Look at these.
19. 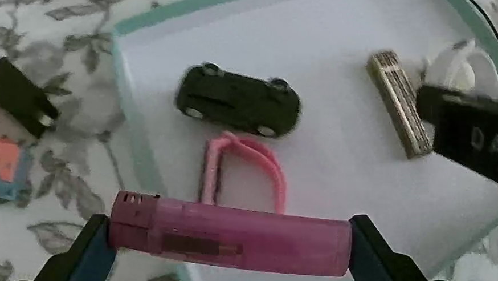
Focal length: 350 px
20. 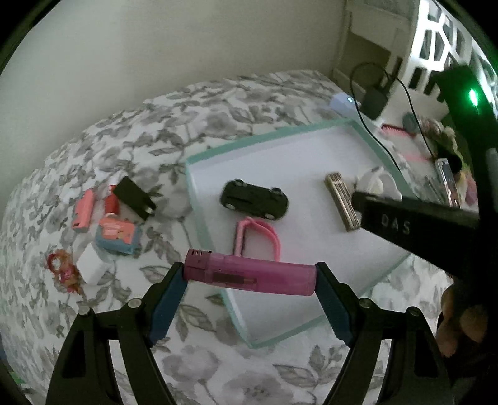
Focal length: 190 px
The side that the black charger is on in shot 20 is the left.
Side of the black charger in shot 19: left.
